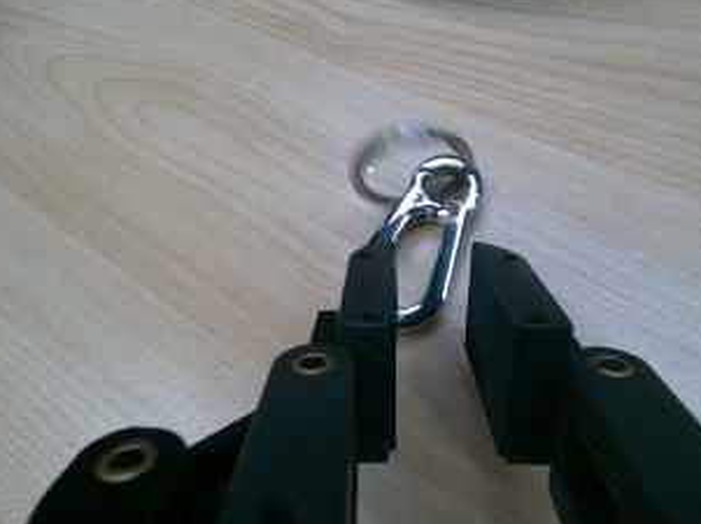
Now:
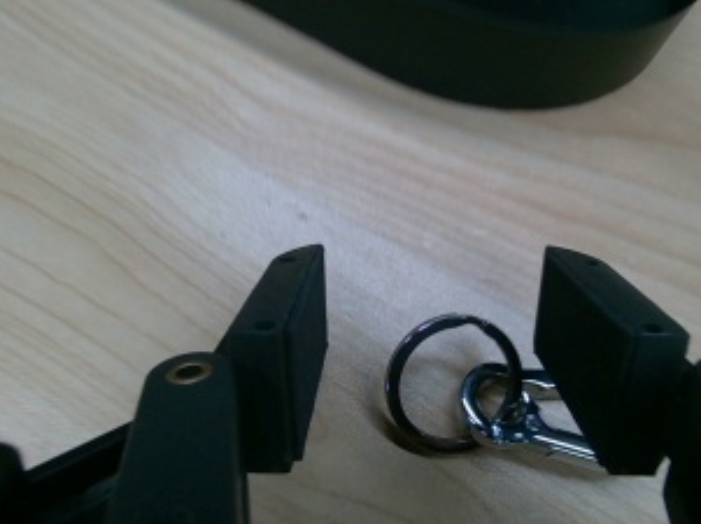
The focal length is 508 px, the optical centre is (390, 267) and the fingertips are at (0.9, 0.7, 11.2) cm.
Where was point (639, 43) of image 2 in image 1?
out of view
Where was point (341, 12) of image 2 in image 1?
out of view
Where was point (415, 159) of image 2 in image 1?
[474, 41]
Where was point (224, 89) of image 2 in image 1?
[319, 14]
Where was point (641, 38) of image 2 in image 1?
out of view
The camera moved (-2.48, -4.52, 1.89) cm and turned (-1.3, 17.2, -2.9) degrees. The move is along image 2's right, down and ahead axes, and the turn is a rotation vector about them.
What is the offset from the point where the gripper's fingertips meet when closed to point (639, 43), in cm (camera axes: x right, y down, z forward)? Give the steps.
In image 1: out of view, so can't triangulate
Depth: about 14.0 cm
Right of the camera = (x - centre x) * depth / focal length = (639 - 390) * 14.0 / 508 = 6.9 cm
Down from the camera = (y - centre y) * depth / focal length = (43 - 267) * 14.0 / 508 = -6.2 cm
From the fingertips = (right, down, depth) - fingertips = (6.9, -6.2, 14.0) - (0.9, 0.7, 11.2) = (6.0, -6.9, 2.8) cm
Between the fingers? no
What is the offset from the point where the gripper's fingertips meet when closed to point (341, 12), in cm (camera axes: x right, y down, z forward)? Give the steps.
In image 1: out of view, so can't triangulate
Depth: about 13.8 cm
Right of the camera = (x - centre x) * depth / focal length = (341 - 390) * 13.8 / 508 = -1.3 cm
Down from the camera = (y - centre y) * depth / focal length = (12 - 267) * 13.8 / 508 = -6.9 cm
From the fingertips = (right, down, depth) - fingertips = (-1.3, -6.9, 13.8) - (0.9, 0.7, 11.2) = (-2.2, -7.6, 2.6) cm
Between the fingers? no
